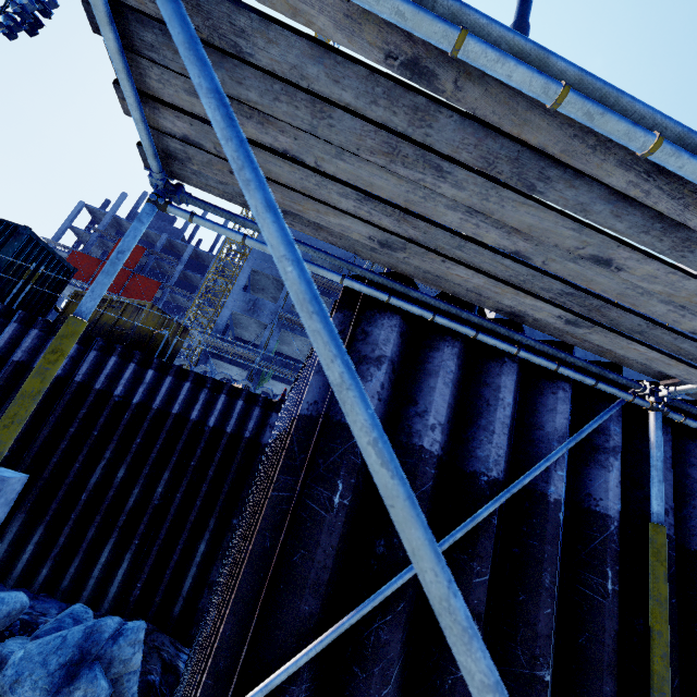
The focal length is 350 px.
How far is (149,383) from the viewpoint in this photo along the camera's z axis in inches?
369

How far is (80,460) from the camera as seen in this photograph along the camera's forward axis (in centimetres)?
848

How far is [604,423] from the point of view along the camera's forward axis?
2791 mm

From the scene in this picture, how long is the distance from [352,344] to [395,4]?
1849mm

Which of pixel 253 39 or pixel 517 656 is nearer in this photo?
pixel 253 39

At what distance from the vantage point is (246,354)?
23.8 meters

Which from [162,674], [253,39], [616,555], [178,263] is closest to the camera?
[253,39]

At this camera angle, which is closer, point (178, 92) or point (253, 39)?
point (253, 39)

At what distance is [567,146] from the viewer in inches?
52.5

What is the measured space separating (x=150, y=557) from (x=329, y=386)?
28.6 ft

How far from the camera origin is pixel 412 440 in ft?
7.84

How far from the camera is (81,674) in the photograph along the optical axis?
481 centimetres

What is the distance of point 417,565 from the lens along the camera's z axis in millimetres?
530

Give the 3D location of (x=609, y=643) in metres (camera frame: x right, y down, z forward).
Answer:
(1.70, 1.92, 2.27)

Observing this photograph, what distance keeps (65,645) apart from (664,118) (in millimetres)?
8113

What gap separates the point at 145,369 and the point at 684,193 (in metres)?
10.7

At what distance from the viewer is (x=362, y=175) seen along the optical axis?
1.76 metres

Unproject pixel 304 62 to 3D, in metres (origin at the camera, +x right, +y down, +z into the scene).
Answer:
(-0.17, -1.11, 1.35)

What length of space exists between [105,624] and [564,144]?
7.81m

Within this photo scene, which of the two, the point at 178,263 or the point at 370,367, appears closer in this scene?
the point at 370,367

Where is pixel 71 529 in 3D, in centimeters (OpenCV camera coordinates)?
(-642, 420, 808)

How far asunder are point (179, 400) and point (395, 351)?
337 inches

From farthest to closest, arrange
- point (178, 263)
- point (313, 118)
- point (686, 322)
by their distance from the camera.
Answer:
point (178, 263) → point (686, 322) → point (313, 118)
